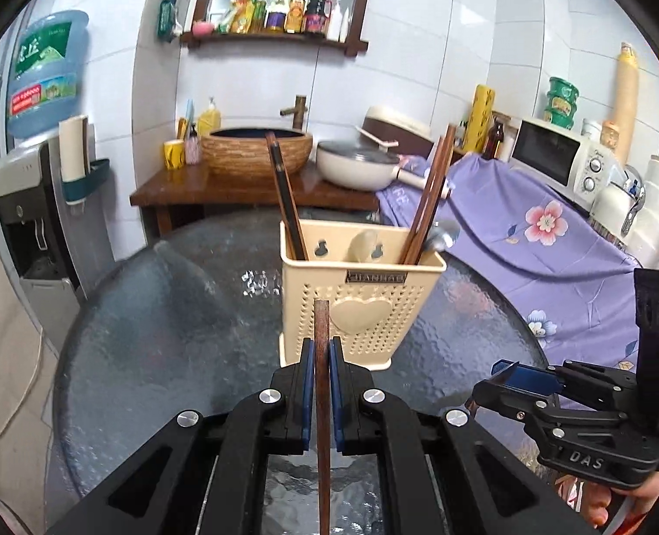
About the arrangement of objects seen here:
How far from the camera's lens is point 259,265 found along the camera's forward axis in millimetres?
445

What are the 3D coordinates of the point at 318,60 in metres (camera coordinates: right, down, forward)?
(-0.040, -0.878, 0.878)

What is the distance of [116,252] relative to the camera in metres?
0.78

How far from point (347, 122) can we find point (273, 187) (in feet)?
1.87

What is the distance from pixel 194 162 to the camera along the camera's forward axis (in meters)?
0.91

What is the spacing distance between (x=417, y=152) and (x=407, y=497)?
110.4 centimetres

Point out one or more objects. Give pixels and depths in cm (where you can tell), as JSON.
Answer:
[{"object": "brown chopstick", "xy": [322, 375], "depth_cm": 12.1}, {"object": "microwave", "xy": [559, 157]}, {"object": "white pan", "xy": [358, 164], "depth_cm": 74.9}, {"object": "purple flowered cloth", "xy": [541, 227], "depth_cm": 65.1}, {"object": "water dispenser", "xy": [32, 209]}, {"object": "woven basin", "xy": [258, 151], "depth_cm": 68.9}]

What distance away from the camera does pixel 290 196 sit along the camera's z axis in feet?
0.74

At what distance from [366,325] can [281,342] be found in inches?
4.80

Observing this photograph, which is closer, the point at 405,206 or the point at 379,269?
the point at 379,269

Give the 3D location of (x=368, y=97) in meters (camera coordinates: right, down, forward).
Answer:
(0.180, -0.762, 1.015)

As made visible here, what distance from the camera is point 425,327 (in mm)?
381

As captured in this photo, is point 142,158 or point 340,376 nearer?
point 340,376

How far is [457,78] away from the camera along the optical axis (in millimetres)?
979

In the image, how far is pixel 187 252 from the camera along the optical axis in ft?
1.46

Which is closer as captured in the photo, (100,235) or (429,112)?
(100,235)

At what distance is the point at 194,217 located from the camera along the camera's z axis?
0.90 metres

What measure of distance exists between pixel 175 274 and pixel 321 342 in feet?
1.19
